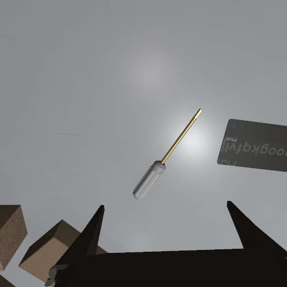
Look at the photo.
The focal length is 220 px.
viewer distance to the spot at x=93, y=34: 205 mm
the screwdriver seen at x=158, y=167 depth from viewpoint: 241 mm
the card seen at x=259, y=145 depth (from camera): 244 mm
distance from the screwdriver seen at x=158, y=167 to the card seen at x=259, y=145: 114 mm
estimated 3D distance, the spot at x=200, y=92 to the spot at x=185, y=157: 74 mm
